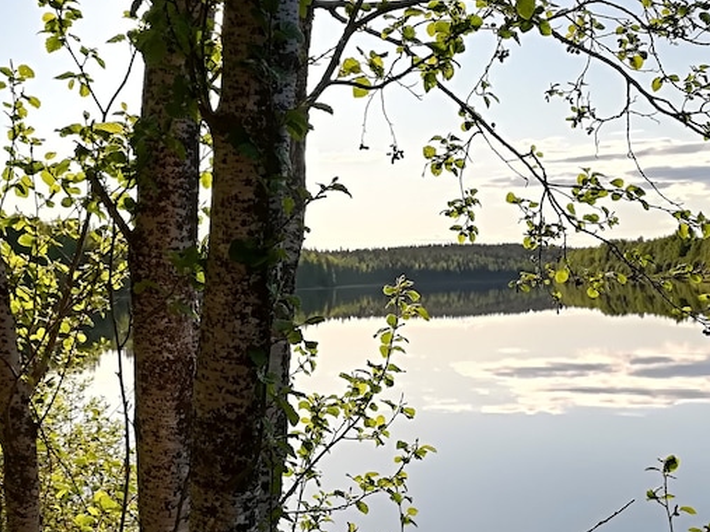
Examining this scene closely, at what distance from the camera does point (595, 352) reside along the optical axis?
1263 inches

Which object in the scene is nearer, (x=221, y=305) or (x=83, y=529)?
(x=221, y=305)

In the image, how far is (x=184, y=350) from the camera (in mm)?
2467

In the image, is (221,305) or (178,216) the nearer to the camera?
(221,305)

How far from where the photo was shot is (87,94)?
2670mm

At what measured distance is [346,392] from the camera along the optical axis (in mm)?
3423

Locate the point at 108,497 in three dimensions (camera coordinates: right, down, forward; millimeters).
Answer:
(-888, 834, 3210)

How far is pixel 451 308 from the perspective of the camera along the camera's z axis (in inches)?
2758

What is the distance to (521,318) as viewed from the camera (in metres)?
55.2

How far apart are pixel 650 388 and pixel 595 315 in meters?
29.4

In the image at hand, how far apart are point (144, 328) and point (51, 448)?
2.91 feet

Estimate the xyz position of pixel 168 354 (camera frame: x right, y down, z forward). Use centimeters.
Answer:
(-50, 24, 245)

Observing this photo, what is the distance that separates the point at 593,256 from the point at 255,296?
2107 millimetres

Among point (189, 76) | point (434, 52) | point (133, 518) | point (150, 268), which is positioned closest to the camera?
point (189, 76)

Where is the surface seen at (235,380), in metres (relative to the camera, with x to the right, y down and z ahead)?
(-0.23, 0.22, 1.73)

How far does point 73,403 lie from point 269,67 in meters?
7.02

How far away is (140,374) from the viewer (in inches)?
97.8

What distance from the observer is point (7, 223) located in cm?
330

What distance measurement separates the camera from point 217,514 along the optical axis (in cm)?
174

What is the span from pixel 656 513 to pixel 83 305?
10927mm

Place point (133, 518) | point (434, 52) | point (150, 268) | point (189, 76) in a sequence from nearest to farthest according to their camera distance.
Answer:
point (189, 76) < point (150, 268) < point (434, 52) < point (133, 518)

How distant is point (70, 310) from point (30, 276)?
0.48 m
